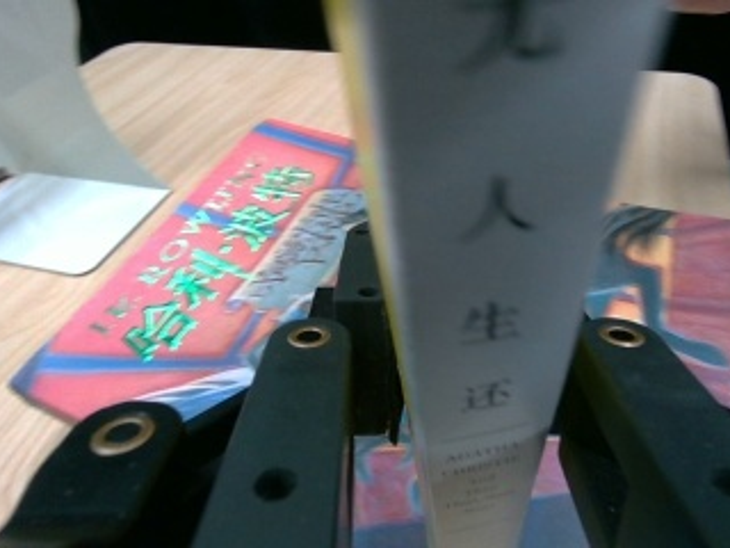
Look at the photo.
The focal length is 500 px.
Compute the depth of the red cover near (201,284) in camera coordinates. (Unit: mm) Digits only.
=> 203
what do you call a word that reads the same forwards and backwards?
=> it's called a palindrome.
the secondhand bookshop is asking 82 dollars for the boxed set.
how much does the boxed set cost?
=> it costs 82 dollars.
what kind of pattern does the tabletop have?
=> it has a light wood grain pattern.
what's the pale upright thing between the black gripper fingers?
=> it's a book, seen from its spine.
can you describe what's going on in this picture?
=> a black gripper is holding a book upright, with its pale spine facing the camera. below it, colorful book covers lie on a light wooden table. there's also a white, curved object off to the left.
